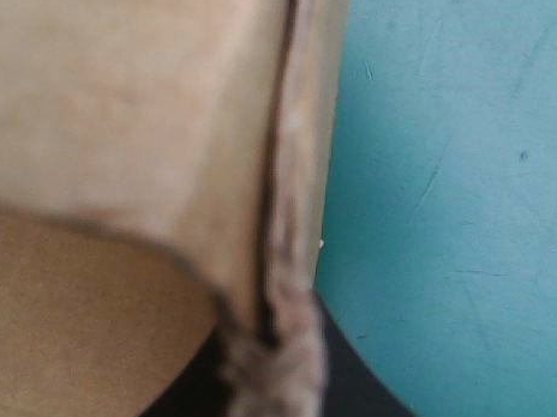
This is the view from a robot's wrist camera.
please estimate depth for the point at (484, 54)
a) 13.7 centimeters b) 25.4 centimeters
b)
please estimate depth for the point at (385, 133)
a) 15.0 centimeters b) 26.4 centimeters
b)
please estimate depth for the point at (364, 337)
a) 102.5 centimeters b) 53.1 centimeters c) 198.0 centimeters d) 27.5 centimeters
d)
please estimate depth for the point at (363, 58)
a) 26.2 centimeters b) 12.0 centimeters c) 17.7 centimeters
a)
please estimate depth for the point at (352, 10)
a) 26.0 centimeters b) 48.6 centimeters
a)
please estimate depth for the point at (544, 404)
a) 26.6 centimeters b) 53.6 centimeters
a)
